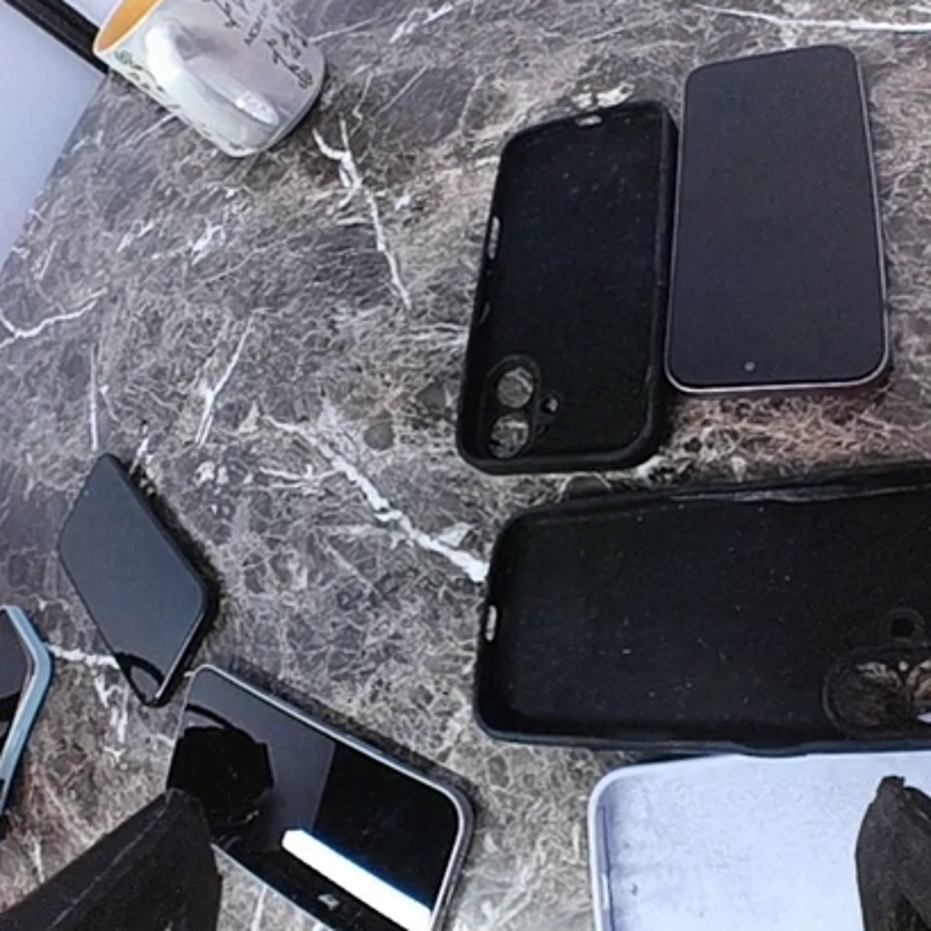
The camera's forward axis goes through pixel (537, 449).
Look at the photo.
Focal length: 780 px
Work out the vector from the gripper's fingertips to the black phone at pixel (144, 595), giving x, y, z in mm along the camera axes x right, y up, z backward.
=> (-190, -18, -249)
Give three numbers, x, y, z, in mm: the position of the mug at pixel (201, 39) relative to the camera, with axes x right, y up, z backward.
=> (-175, 215, -345)
